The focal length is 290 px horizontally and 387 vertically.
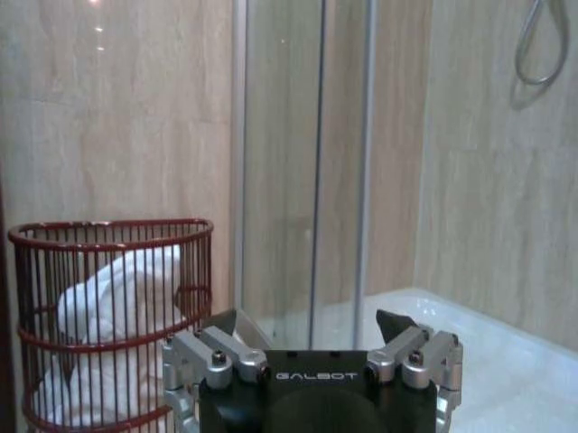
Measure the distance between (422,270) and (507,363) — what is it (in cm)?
42.0

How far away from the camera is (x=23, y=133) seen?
620mm

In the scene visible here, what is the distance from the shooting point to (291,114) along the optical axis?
0.64 meters

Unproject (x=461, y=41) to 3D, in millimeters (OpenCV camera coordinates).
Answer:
(641, -516, 1123)

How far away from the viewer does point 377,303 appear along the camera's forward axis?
3.741 ft

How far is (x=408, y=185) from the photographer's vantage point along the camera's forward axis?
4.113ft

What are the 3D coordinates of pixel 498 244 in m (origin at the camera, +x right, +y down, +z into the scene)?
(0.708, 0.064, 1.020)

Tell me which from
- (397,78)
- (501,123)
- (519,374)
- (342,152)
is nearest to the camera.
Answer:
(342,152)

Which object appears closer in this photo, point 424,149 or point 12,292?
point 12,292

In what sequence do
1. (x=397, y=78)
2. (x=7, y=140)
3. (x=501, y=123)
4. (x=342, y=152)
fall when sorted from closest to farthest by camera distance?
(x=342, y=152)
(x=7, y=140)
(x=501, y=123)
(x=397, y=78)

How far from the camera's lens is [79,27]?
0.65 meters

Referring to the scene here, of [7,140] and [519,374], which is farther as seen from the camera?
[519,374]

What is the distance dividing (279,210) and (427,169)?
0.82 meters

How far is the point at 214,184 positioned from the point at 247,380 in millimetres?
744

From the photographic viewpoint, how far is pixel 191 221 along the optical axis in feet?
2.60

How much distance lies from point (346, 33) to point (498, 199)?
83.3cm

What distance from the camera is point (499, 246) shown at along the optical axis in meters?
1.02

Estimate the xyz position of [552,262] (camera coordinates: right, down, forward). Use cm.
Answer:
(78.8, 9.6, 89.8)

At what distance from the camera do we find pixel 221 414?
4.64 inches

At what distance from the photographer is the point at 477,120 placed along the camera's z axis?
1080 millimetres

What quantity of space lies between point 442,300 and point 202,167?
990 millimetres

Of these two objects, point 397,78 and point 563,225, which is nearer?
point 563,225

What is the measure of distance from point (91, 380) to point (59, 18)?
578 millimetres
